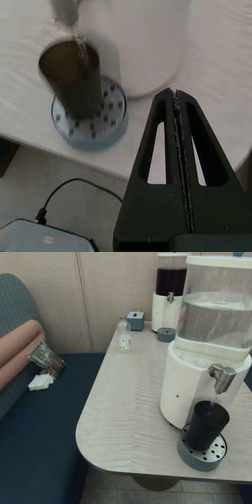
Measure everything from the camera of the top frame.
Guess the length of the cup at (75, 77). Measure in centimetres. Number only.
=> 10.8
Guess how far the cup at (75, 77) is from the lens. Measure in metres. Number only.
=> 0.379
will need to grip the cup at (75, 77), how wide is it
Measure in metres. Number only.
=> 0.069
